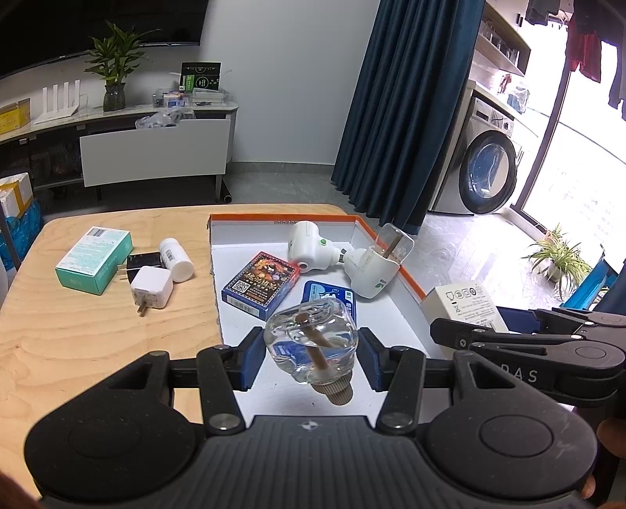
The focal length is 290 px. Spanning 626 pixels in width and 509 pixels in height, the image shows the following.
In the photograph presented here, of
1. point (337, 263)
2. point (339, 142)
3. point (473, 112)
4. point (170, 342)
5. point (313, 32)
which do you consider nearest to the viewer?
point (170, 342)

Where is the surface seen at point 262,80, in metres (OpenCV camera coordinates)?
(-0.260, -0.975, 1.286)

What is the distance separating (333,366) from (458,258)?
1455 millimetres

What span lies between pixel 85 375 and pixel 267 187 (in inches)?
55.38

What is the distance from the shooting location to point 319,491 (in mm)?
38

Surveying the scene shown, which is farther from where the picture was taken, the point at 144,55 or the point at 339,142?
the point at 339,142

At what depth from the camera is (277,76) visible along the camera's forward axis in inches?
51.15

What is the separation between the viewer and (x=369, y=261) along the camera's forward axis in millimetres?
336

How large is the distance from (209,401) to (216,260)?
12.74 inches

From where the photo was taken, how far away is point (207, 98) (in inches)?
43.14

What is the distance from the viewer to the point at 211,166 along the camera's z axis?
3.527 ft

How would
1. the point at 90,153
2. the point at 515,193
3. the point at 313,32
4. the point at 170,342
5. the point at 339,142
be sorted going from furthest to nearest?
the point at 515,193, the point at 339,142, the point at 313,32, the point at 90,153, the point at 170,342

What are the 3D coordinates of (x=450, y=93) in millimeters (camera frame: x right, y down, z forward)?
(542, -682, 907)

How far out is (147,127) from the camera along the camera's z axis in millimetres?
861

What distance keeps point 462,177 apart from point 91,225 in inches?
67.62

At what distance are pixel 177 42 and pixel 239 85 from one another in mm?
420

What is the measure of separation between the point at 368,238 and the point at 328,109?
4.614ft

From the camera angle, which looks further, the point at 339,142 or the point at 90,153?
the point at 339,142

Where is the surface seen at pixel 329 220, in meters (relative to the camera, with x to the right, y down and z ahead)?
(0.026, -0.070, 0.435)

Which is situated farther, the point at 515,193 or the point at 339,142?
the point at 515,193

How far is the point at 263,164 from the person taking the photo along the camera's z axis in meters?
1.63

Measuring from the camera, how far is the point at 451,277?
1209 mm

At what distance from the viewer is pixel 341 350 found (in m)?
0.14
